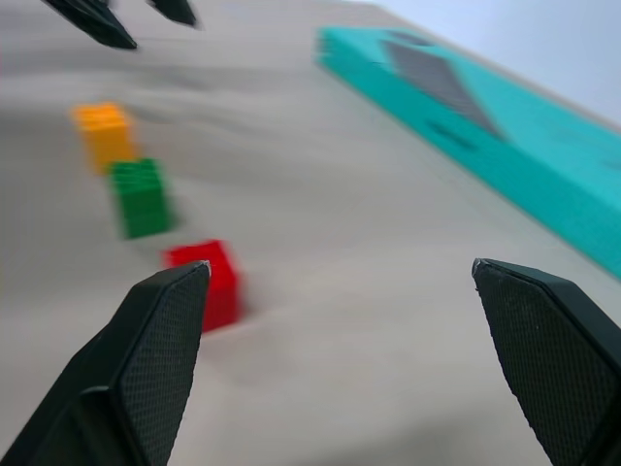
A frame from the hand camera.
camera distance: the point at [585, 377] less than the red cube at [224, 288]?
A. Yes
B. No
A
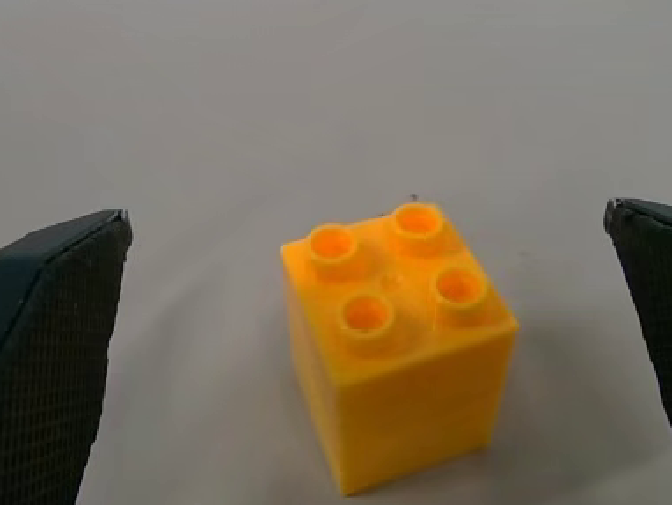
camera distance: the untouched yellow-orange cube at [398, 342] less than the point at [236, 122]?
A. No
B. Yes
B
